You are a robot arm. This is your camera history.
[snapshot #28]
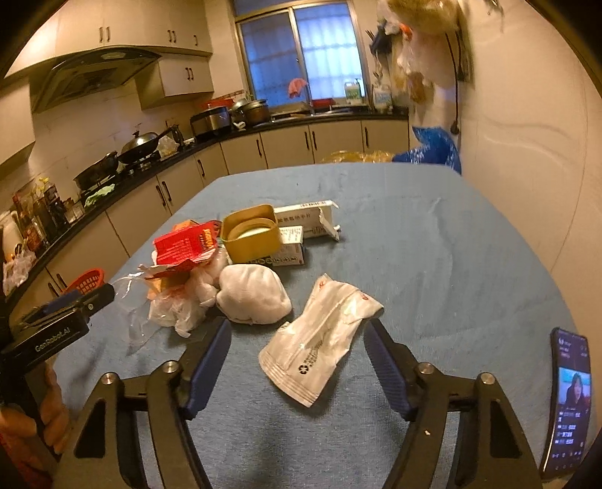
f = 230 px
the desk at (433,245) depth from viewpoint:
26.5 cm
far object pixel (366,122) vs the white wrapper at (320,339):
pixel (366,122)
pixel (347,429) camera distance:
12.5 cm
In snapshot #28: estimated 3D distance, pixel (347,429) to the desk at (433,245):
24.2 cm
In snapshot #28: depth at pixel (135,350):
19.9 cm
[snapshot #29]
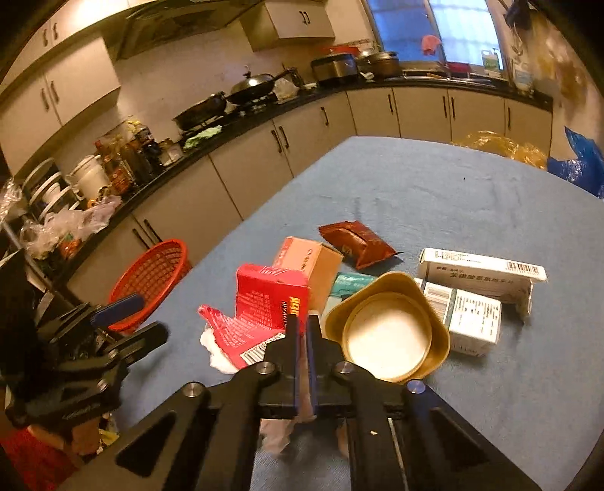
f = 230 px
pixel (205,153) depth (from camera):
81.3 cm
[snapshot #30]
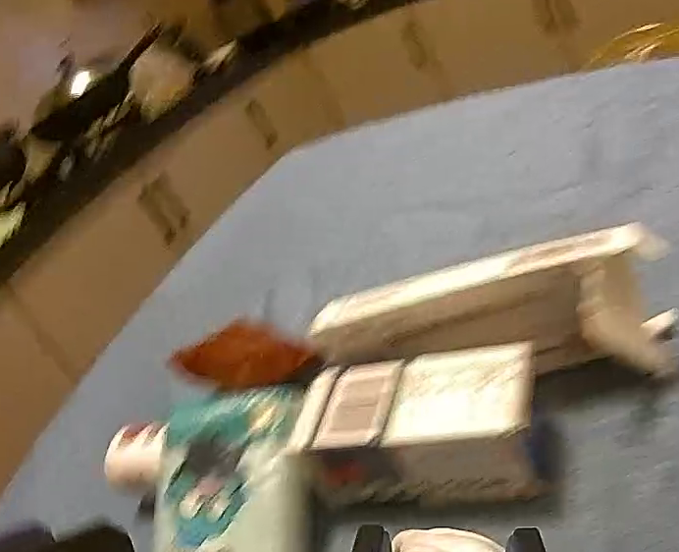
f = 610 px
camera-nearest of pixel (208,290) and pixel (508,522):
pixel (508,522)
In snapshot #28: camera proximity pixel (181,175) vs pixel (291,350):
pixel (291,350)
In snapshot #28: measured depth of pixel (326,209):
28.3 cm
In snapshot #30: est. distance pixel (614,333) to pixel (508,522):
6.5 cm
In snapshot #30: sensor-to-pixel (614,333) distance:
16.2 cm
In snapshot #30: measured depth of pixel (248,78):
151.7 cm
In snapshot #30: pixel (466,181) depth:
38.3 cm
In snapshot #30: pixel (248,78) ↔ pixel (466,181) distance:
126.5 cm
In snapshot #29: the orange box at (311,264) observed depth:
15.5 cm
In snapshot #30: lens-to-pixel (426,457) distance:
17.2 cm
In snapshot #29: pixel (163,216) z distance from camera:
77.4 cm
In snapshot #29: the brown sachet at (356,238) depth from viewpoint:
21.4 cm
